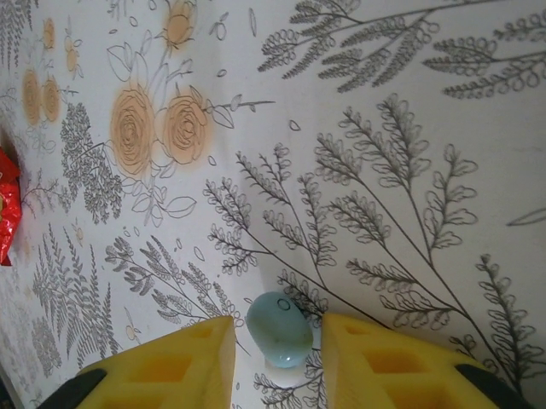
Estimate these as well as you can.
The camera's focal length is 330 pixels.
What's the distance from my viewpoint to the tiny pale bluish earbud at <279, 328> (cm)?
About 9.3 cm
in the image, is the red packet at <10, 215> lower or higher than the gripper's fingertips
Higher
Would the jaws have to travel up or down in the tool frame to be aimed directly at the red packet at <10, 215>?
Down
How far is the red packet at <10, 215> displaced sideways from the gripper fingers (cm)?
Left: 22.4 cm
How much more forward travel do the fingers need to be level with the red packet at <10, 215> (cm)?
About 18.1 cm
